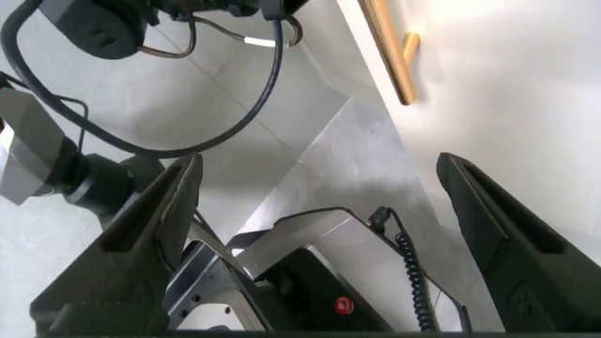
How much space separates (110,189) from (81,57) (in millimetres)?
239

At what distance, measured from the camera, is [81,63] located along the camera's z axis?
0.532 m

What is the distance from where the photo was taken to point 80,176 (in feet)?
1.542

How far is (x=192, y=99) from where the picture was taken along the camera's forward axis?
681 millimetres

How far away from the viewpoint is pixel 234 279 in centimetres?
43.2

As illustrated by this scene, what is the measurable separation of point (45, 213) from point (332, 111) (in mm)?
757

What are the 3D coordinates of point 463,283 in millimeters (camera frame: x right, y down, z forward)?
(344, 240, 639)

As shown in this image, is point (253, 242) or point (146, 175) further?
point (253, 242)

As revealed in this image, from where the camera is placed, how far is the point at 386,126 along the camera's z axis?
0.871 meters

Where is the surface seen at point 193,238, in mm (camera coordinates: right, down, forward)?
(-151, 101, 439)

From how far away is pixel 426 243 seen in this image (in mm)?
702

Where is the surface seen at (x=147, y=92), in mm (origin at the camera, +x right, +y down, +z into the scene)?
(-308, -155, 621)

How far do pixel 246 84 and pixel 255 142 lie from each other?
172mm

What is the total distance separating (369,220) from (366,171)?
0.227 meters

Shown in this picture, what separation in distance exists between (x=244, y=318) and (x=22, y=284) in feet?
2.093

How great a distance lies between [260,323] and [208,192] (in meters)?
0.539

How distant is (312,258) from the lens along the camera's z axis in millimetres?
621

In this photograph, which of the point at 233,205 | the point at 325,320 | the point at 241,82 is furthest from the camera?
the point at 233,205

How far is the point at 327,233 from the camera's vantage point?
2.089 feet

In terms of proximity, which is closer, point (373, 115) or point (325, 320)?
point (325, 320)

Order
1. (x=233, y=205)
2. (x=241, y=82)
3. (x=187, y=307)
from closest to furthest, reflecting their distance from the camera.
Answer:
(x=187, y=307) → (x=241, y=82) → (x=233, y=205)

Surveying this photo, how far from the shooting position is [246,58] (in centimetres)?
69.6

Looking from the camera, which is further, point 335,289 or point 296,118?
point 296,118
